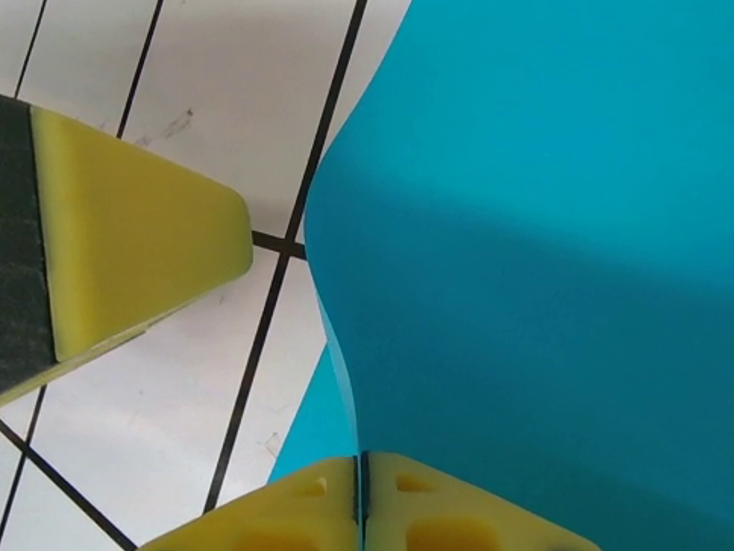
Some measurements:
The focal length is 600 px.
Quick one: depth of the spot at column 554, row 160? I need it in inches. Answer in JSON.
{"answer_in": 4.8}
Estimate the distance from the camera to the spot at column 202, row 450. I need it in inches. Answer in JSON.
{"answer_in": 6.6}
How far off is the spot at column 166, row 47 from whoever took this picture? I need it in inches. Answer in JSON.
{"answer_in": 8.4}
